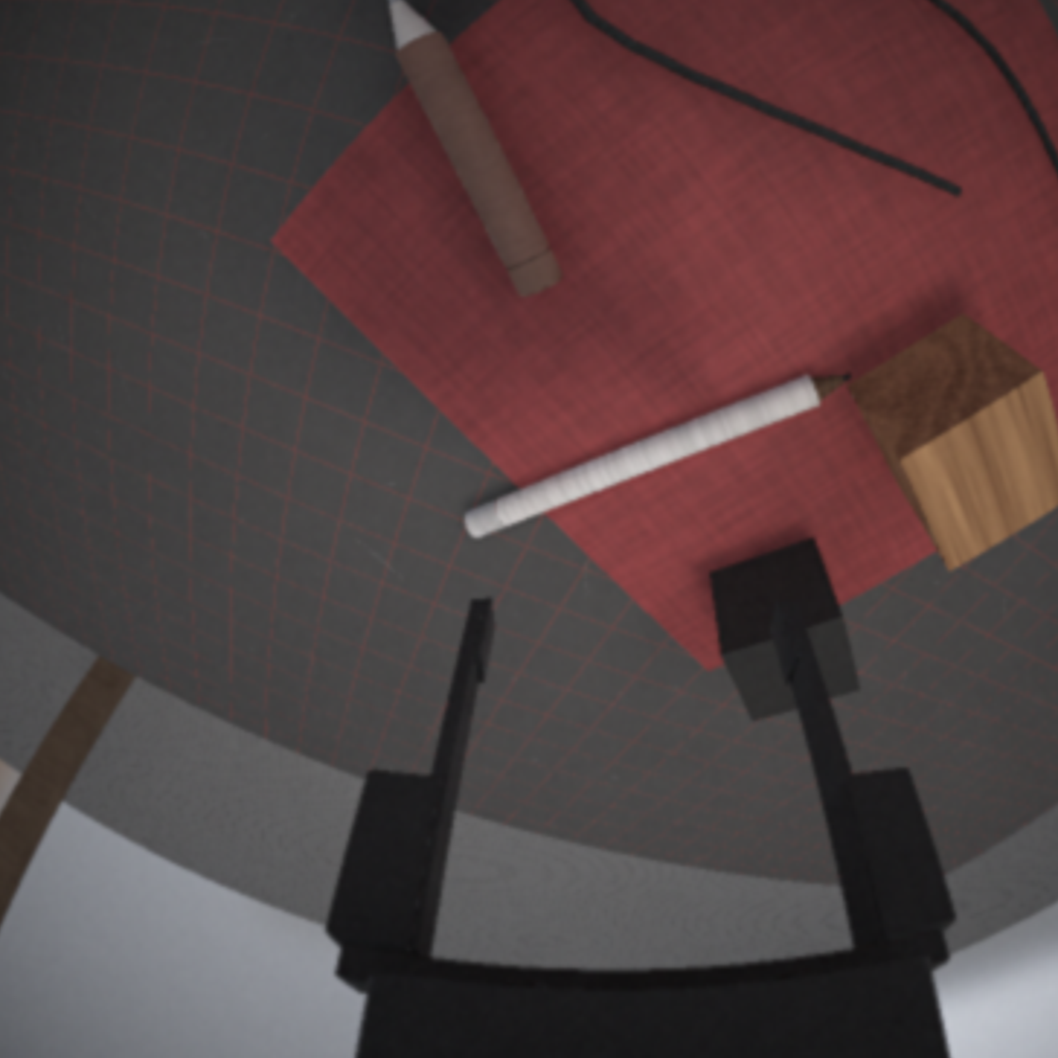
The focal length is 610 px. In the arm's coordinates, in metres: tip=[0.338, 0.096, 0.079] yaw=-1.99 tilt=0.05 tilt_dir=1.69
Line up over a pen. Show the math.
Pen: at (655, 451)
Spot straight below the gripper: (634, 430)
Gap right in the image ≈ 0.007 m
Gap up in the image ≈ -0.003 m
Image right, in the arm's axes = (cos(yaw), sin(yaw)) = (cos(-1.99), sin(-1.99)) = (-0.407, -0.913)
Image up, in the arm's axes = (-sin(yaw), cos(yaw)) = (0.913, -0.407)
Move = gap right × image right + gap up × image up = 0.007 × (-0.407, -0.913) + (-0.003) × (0.913, -0.407) = (-0.006, -0.005) m
New position = tip + move = (0.338, 0.096) + (-0.006, -0.005) = (0.332, 0.091) m
Length of the move = √((-0.006)² + (-0.005)²) = 0.008 m
Lined up before moving (within 0.02 m)? 0.008 < 0.02, so yes
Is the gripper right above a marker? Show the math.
Marker: at (472, 149)
Spot straight below the gripper: (634, 430)
Gap right in the image ≈ -0.049 m
Gap up in the image ≈ 0.095 m
Image right, in the arm's axes = (cos(yaw), sin(yaw)) = (cos(-1.99), sin(-1.99)) = (-0.407, -0.913)
Image up, in the arm's axes = (-sin(yaw), cos(yaw)) = (0.913, -0.407)
Move = gap right × image right + gap up × image up = -0.049 × (-0.407, -0.913) + 0.095 × (0.913, -0.407) = (0.107, 0.006) m
New position = tip + move = (0.338, 0.096) + (0.107, 0.006) = (0.445, 0.102) m
Length of the move = √(0.107² + 0.006²) = 0.107 m
Lined up (within 0.02 m)? 0.107 ≥ 0.02, so no
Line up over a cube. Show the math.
Cube: at (751, 617)
Spot straight below the gripper: (634, 430)
Gap right in the image ≈ 0.045 m
Gap up in the image ≈ -0.057 m
Image right, in the arm's axes = (cos(yaw), sin(yaw)) = (cos(-1.99), sin(-1.99)) = (-0.407, -0.913)
Image up, in the arm's axes = (-sin(yaw), cos(yaw)) = (0.913, -0.407)
Move = gap right × image right + gap up × image up = 0.045 × (-0.407, -0.913) + (-0.057) × (0.913, -0.407) = (-0.070, -0.018) m
New position = tip + move = (0.338, 0.096) + (-0.070, -0.018) = (0.268, 0.078) m
Length of the move = √((-0.070)² + (-0.018)²) = 0.072 m
Lined up before moving (within 0.02 m)? 0.072 ≥ 0.02, so no
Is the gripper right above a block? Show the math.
Block: at (966, 437)
Spot straight below the gripper: (634, 430)
Gap right in the image ≈ 0.091 m
Gap up in the image ≈ 0.032 m
Image right, in the arm's axes = (cos(yaw), sin(yaw)) = (cos(-1.99), sin(-1.99)) = (-0.407, -0.913)
Image up, in the arm's axes = (-sin(yaw), cos(yaw)) = (0.913, -0.407)
Move = gap right × image right + gap up × image up = 0.091 × (-0.407, -0.913) + 0.032 × (0.913, -0.407) = (-0.008, -0.096) m
New position = tip + move = (0.338, 0.096) + (-0.008, -0.096) = (0.330, 0.000) m
Length of the move = √((-0.008)² + (-0.096)²) = 0.096 m
Lined up (within 0.02 m)? 0.096 ≥ 0.02, so no
